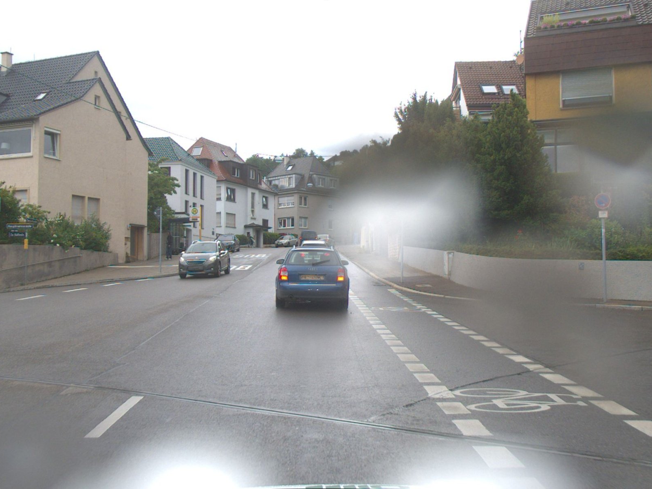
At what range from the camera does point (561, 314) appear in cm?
1630

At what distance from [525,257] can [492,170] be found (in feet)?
10.1

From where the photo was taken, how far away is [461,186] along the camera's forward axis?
23603mm

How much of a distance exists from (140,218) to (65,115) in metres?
10.3

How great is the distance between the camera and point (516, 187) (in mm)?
21711

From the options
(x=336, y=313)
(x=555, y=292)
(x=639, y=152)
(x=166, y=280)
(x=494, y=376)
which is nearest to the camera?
(x=494, y=376)

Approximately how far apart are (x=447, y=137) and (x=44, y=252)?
59.3 ft

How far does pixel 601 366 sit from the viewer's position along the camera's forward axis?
28.2ft

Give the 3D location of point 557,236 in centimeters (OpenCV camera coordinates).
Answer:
(772, -26, 2196)

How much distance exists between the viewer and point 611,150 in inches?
1137

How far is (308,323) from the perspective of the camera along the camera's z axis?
12.9 meters

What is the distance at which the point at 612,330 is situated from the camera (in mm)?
12212

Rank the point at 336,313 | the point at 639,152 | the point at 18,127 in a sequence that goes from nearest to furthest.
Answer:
the point at 336,313, the point at 639,152, the point at 18,127

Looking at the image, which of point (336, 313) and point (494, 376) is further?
point (336, 313)

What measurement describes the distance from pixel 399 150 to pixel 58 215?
18.3 m

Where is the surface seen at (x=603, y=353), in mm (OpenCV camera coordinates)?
(4026, 1510, 9563)

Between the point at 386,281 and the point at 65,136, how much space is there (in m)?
19.1

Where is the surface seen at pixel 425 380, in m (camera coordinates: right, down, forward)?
(1.13, 1.47, 7.50)

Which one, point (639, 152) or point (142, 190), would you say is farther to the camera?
point (142, 190)

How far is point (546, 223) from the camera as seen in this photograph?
22.9 meters

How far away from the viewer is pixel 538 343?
1058 centimetres

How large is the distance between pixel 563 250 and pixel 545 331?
9421mm
